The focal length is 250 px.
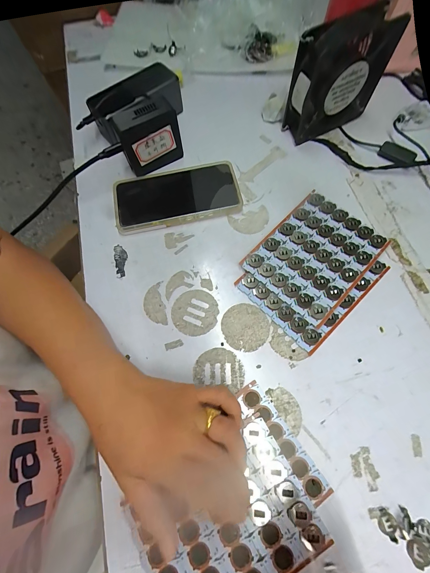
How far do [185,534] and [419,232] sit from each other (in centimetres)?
42.1

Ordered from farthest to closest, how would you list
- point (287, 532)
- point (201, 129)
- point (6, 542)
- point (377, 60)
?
point (201, 129) → point (377, 60) → point (287, 532) → point (6, 542)

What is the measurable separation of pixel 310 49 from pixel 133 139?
238 mm

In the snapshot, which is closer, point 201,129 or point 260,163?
point 260,163

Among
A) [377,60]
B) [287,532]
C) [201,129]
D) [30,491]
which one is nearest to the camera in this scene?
[30,491]

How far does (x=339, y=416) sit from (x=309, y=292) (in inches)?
5.15

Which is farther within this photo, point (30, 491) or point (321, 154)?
point (321, 154)

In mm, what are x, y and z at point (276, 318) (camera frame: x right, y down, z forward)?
(70, 36, 290)

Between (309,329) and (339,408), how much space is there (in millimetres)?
84

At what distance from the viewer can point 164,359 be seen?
0.920 feet

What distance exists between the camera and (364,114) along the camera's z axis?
1.307 ft

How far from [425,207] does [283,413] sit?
1.084 feet

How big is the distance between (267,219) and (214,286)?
118mm

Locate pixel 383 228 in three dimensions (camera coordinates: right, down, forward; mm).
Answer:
(217, -74, 330)

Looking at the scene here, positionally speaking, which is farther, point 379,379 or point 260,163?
point 260,163

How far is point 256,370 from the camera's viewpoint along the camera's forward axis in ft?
0.900

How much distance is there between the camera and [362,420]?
0.255m

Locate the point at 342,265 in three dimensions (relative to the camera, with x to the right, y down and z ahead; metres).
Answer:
(0.152, -0.025, 0.303)

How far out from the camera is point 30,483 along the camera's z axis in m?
0.181

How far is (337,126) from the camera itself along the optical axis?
396mm

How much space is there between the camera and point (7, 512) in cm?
16.0

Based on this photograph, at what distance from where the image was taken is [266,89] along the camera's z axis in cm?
49.1

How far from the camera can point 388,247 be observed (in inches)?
12.65
